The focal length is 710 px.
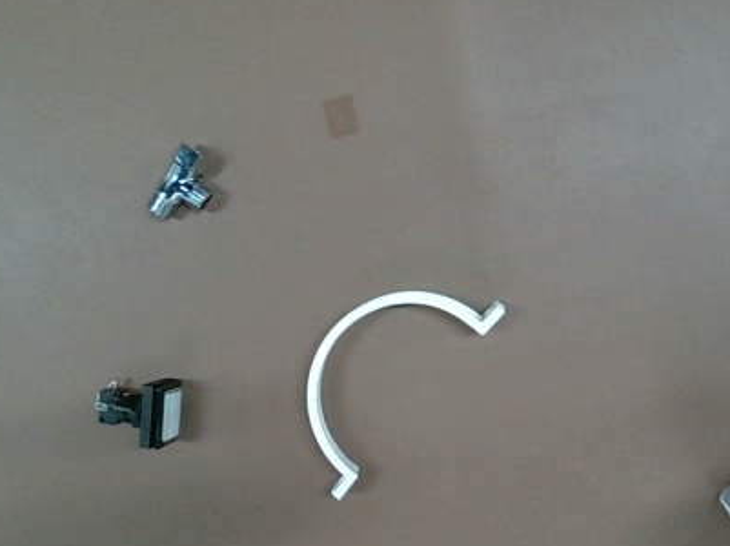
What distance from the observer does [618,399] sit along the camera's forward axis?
546 mm

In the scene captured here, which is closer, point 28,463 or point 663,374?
point 663,374

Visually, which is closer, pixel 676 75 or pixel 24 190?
pixel 676 75

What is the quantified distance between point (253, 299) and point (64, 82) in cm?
22.0

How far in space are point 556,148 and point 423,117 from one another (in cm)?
10.6

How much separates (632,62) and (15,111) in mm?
478

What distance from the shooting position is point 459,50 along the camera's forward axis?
1.798ft

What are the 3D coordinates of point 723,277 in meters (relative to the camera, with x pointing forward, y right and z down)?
(0.538, 0.284, 0.003)

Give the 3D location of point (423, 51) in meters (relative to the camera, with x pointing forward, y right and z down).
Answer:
(0.550, 0.046, -0.169)

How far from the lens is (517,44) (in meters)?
0.55

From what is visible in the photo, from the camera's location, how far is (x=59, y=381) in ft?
1.89

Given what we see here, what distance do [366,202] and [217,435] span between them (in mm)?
221

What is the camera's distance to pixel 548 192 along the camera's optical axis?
0.55 meters

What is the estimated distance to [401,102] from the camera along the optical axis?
552mm

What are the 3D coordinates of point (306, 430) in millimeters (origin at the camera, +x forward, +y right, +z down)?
(564, -46, 126)

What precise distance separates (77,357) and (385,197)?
276 mm

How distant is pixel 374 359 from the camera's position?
55.9 centimetres

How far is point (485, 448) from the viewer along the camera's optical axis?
0.56 m

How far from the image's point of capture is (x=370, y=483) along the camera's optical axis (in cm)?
56.2

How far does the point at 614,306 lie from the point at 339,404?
232 millimetres

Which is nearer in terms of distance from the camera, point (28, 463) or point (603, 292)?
point (603, 292)
